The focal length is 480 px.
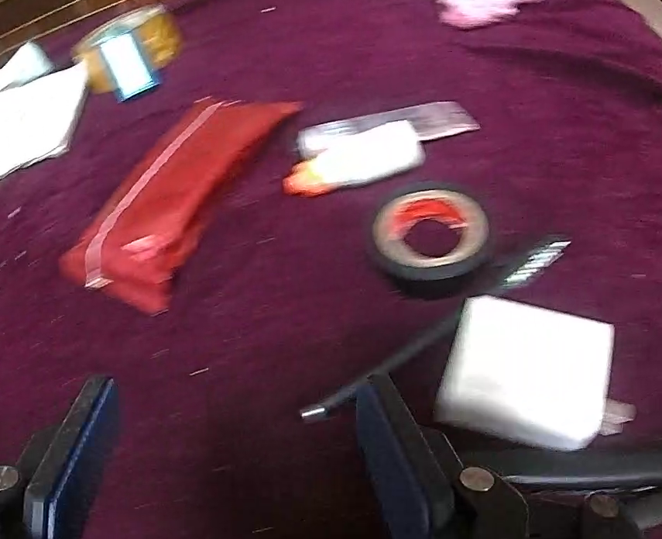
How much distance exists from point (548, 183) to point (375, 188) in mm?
99

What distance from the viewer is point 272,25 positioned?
0.441 meters

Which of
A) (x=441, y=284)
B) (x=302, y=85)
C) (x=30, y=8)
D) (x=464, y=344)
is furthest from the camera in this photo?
(x=30, y=8)

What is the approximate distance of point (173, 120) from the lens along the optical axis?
1.187 feet

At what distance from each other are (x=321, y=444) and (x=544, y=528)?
120mm

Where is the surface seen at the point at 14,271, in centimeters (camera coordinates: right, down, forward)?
(-22.5, 0.2, 28.7)

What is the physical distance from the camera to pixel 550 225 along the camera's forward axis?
0.740 feet

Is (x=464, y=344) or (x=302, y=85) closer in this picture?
(x=464, y=344)

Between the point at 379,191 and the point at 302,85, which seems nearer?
the point at 379,191

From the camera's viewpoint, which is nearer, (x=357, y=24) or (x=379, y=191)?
(x=379, y=191)

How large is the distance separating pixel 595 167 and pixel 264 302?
0.203 m

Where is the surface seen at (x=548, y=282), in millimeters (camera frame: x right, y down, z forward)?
(103, 6, 206)

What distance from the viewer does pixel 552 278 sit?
0.207m

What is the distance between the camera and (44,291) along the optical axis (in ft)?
0.875

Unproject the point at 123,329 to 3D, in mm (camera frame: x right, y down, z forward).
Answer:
(-110, 33, 236)

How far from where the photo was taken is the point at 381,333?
0.209 m

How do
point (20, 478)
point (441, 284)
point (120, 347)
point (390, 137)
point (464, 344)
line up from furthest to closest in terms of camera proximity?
point (390, 137), point (120, 347), point (441, 284), point (464, 344), point (20, 478)

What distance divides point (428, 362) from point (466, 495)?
0.119m

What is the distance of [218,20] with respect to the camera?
0.485 meters

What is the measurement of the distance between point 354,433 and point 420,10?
387 mm

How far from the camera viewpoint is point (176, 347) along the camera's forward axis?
22.4 cm

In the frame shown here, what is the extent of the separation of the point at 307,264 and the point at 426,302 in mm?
64

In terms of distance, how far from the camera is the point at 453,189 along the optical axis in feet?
0.760
